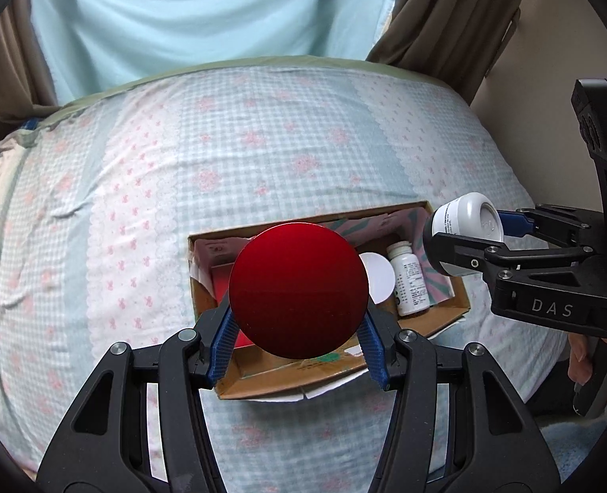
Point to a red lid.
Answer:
(298, 290)

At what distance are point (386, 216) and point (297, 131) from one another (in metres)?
0.253

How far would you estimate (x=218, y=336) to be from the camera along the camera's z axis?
3.12 inches

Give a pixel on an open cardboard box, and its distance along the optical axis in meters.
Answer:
(259, 381), 0.234 meters

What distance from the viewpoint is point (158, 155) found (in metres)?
0.373

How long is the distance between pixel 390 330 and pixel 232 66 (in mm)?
671

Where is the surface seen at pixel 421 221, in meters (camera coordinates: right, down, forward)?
(0.172, -0.035, 0.327)

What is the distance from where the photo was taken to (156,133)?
389 mm

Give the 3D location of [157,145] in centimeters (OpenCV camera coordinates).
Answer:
(-28.2, -19.0, 38.0)

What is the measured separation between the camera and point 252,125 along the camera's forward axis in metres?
0.426

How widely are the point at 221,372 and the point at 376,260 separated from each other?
268mm

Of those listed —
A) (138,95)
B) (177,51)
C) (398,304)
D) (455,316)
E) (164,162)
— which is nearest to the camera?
(455,316)

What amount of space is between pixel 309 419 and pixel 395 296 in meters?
0.214

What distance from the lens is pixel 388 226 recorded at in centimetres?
34.7

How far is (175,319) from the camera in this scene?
0.292 m

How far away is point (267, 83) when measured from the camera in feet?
1.559

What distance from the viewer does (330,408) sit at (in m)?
0.282

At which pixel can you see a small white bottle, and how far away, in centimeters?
(409, 280), 32.2 centimeters

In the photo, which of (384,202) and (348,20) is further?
(348,20)

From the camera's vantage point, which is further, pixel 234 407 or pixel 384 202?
pixel 384 202
